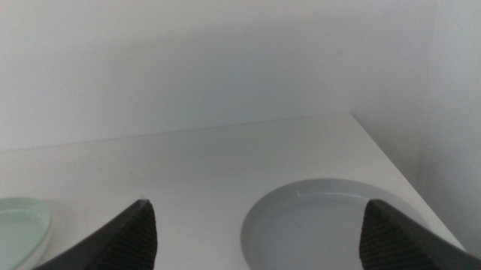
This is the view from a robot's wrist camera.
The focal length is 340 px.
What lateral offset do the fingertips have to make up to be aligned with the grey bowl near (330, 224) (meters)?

Right: 0.095 meters

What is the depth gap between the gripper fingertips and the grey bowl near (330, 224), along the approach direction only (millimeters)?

Roughly 224 millimeters

